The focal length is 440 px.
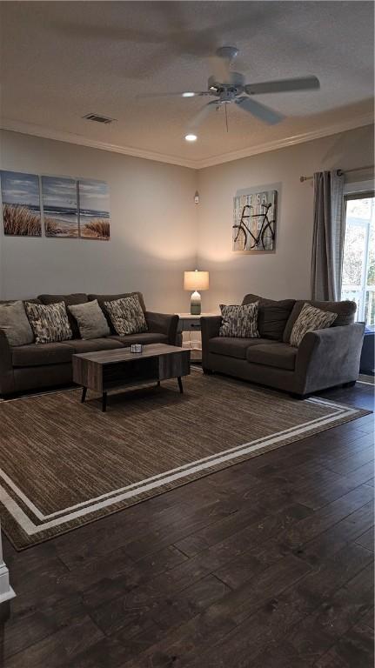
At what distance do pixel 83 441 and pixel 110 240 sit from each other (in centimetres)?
327

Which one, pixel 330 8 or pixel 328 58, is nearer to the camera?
pixel 330 8

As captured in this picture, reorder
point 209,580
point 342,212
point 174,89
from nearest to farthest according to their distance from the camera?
point 209,580, point 174,89, point 342,212

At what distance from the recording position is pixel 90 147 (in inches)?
211

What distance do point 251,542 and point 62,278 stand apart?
13.4 ft

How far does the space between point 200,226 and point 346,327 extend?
316cm

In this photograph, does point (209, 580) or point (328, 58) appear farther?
point (328, 58)

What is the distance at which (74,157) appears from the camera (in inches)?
207

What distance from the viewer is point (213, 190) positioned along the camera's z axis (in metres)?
6.37

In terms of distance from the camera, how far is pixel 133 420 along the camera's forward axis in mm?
3553

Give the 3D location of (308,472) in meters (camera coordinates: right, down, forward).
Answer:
(0.73, 0.84, 2.67)

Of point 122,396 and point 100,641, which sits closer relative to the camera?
point 100,641

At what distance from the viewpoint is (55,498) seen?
2.35m

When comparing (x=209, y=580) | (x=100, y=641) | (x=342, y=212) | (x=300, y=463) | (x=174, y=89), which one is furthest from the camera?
(x=342, y=212)

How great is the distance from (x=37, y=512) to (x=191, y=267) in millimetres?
4975

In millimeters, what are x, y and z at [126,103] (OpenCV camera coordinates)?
(-563, -2134, 4078)

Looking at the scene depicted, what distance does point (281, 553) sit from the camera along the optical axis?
192cm

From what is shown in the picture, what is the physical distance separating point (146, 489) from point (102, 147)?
4436 mm

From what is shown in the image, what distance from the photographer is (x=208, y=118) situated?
4.42m

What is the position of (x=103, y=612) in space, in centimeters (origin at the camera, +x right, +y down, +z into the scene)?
(-30, 100, 158)

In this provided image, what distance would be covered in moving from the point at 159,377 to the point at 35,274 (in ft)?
6.88

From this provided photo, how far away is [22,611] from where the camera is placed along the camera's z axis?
158cm

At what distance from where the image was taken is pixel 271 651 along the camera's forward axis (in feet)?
4.69
